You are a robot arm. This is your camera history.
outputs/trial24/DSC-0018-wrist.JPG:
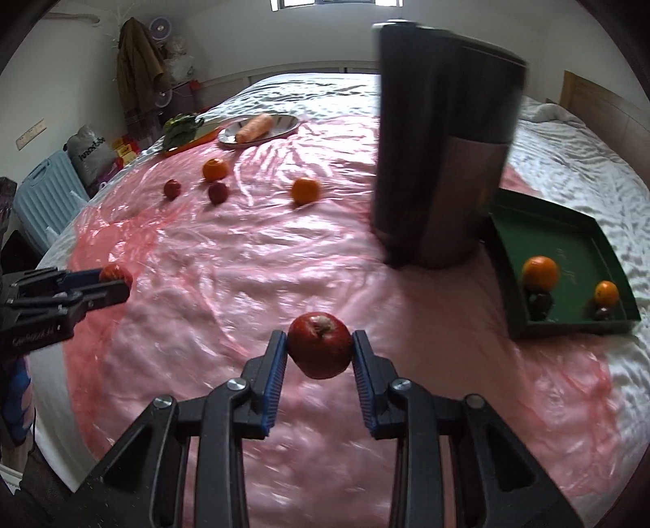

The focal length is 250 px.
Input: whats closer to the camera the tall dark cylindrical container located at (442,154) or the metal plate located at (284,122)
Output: the tall dark cylindrical container
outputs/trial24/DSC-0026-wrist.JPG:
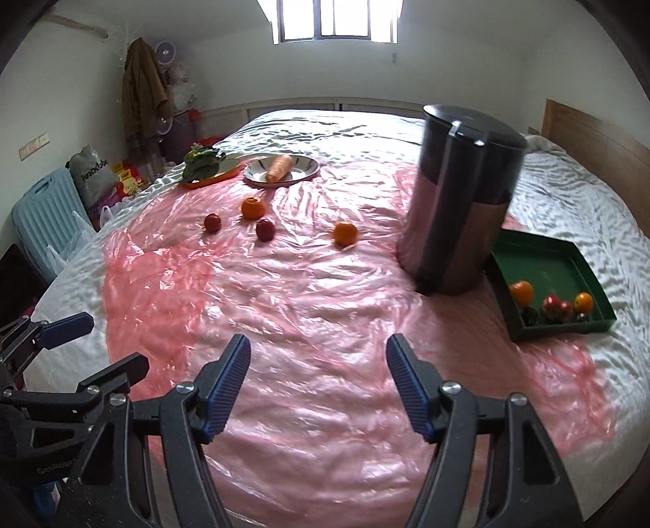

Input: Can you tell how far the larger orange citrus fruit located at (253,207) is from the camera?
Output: approx. 43.4 cm
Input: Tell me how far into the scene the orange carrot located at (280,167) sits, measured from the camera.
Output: approx. 54.1 cm
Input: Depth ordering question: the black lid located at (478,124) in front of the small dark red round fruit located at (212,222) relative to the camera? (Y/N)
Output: Y
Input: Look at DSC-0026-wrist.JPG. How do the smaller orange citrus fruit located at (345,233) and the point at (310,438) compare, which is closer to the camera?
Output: the point at (310,438)
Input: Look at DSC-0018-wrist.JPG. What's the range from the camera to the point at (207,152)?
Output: approx. 44.8 cm
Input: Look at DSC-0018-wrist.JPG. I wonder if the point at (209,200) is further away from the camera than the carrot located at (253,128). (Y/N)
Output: N
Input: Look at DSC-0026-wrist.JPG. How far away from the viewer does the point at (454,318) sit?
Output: approx. 26.9 cm
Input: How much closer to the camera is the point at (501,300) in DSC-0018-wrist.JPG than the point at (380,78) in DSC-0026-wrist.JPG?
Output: 126.8 cm
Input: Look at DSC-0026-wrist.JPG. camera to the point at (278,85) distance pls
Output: approx. 162.7 cm
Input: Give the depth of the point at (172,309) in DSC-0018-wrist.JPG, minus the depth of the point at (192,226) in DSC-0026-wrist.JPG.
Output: -22.1 cm
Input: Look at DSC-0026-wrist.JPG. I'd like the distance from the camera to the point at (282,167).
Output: approx. 55.0 cm
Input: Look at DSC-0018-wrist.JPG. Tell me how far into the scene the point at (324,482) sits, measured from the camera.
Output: approx. 11.0 cm
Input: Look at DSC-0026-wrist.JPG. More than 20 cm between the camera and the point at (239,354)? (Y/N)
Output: N
